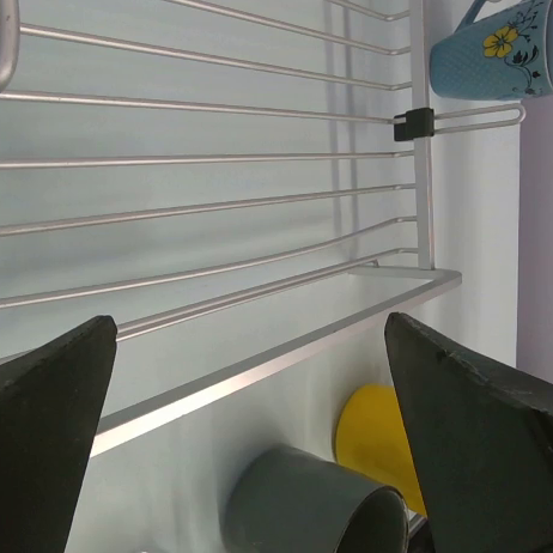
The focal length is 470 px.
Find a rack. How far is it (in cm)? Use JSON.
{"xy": [137, 420], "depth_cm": 15.4}
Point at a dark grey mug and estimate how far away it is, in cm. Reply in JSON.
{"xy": [296, 502], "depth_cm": 27.6}
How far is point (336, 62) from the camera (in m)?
0.356
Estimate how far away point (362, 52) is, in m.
0.377
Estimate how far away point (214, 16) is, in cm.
27.5
